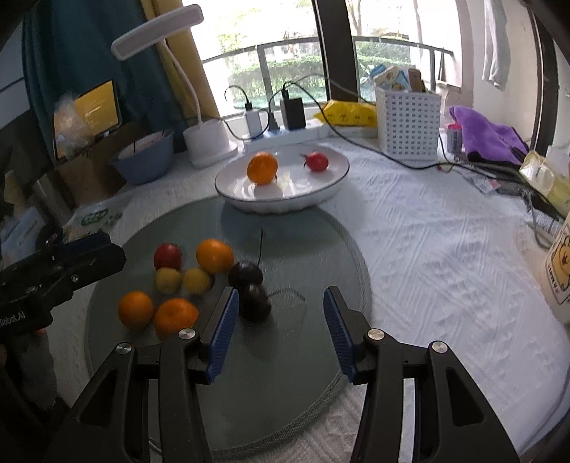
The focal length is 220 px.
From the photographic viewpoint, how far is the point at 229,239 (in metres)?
0.236

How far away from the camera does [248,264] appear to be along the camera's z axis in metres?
0.178

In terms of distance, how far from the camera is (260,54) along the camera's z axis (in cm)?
133.6

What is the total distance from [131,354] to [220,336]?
0.038m

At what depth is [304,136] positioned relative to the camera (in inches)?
16.63

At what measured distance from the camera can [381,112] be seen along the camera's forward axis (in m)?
0.302

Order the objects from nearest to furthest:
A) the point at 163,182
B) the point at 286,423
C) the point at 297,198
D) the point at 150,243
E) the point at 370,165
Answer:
1. the point at 286,423
2. the point at 297,198
3. the point at 150,243
4. the point at 370,165
5. the point at 163,182

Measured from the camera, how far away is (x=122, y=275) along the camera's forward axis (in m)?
0.216

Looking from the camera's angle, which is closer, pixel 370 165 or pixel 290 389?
pixel 290 389

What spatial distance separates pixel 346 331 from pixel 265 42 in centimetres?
192.7

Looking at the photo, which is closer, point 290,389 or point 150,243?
point 290,389

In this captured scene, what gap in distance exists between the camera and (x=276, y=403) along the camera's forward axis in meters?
0.111

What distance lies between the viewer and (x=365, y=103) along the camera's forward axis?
0.387 meters

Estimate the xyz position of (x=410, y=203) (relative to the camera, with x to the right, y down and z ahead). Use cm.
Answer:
(15.0, -3.4, 23.5)

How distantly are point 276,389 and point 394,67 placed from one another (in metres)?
0.416

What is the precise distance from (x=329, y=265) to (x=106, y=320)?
0.241 m

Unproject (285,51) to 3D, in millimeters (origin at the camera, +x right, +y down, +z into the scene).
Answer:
(10, -1384, 1306)
